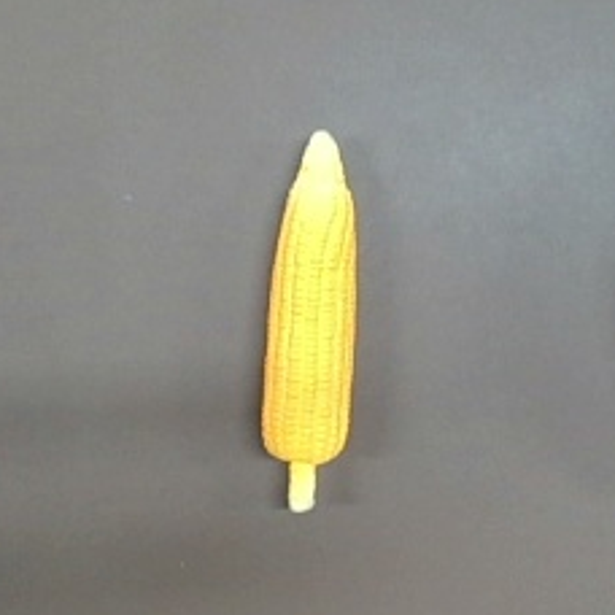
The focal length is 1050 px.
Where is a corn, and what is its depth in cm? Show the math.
Location: (314, 322)
Opposite edges: (298, 511), (325, 132)
Size in the image = sqrt((325 - 298)**2 + (511 - 132)**2) = 380 px
Real size ~ 20.8 cm
Depth = focal length * real size / size in the image = 1050 * 20.8 / 380 = 57.5 cm
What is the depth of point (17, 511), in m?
0.621
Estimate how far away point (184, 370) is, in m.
0.607
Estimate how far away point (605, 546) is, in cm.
61.5
